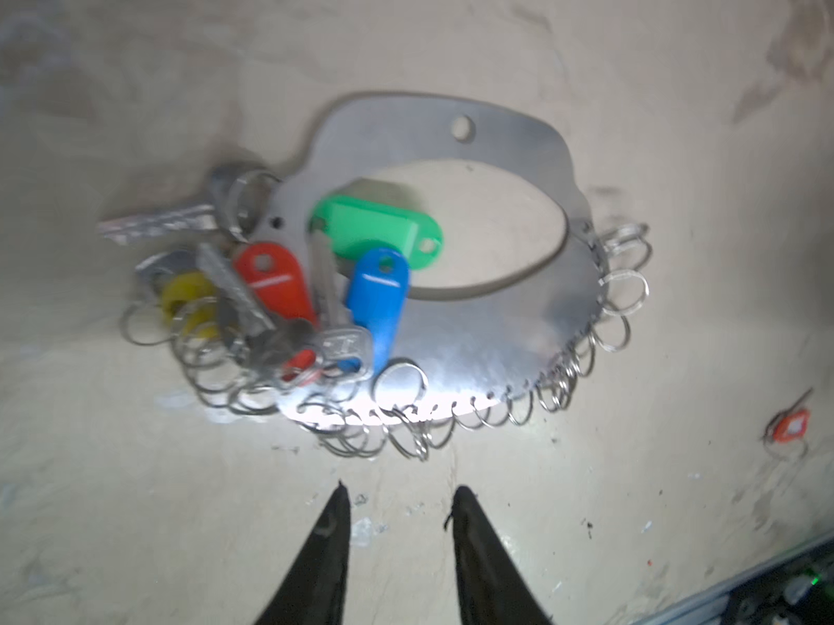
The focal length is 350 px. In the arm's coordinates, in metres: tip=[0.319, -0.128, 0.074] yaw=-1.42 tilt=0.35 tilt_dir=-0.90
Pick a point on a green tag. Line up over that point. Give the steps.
Green tag: at (363, 224)
Going straight down, the gripper lands at: (356, 394)
Error right in the image ≈ 0.005 m
Error up in the image ≈ 0.065 m
Image right, in the arm's axes = (cos(yaw), sin(yaw)) = (cos(-1.42), sin(-1.42)) = (0.150, -0.989)
Image up, in the arm's axes = (-sin(yaw), cos(yaw)) = (0.989, 0.150)
Move = error right * image right + error up * image up = 0.005 * (0.150, -0.989) + 0.065 * (0.989, 0.150) = (0.065, 0.005) m
Target = tip + move = (0.319, -0.128) + (0.065, 0.005) = (0.384, -0.123) m
Length of the move = sqrt(0.065^2 + 0.005^2) = 0.065 m
Lined up to begin with (within 0.02 m)? 0.065 >= 0.02, so no
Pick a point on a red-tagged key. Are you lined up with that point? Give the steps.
Red-tagged key: at (266, 263)
Going straight down, the gripper lands at: (356, 394)
Error right in the image ≈ -0.029 m
Error up in the image ≈ 0.054 m
Image right, in the arm's axes = (cos(yaw), sin(yaw)) = (cos(-1.42), sin(-1.42)) = (0.150, -0.989)
Image up, in the arm's axes = (-sin(yaw), cos(yaw)) = (0.989, 0.150)
Move = error right * image right + error up * image up = -0.029 * (0.150, -0.989) + 0.054 * (0.989, 0.150) = (0.049, 0.037) m
Target = tip + move = (0.319, -0.128) + (0.049, 0.037) = (0.368, -0.091) m
Length of the move = sqrt(0.049^2 + 0.037^2) = 0.061 m
Lined up (within 0.02 m)? 0.061 >= 0.02, so no
